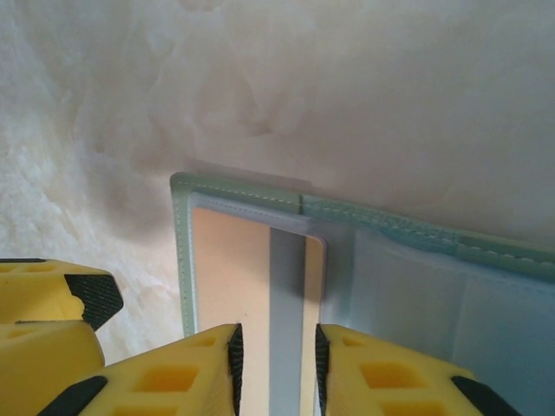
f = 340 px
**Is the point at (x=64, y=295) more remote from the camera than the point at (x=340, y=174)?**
yes

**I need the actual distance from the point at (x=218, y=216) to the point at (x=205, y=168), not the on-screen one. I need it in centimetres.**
2.1 cm

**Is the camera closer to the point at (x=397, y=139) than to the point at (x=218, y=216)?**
yes

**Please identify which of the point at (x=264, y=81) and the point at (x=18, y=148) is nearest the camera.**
the point at (x=264, y=81)

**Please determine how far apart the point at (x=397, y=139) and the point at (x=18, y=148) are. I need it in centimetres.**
28.3 cm

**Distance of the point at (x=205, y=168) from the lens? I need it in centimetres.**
12.7 cm

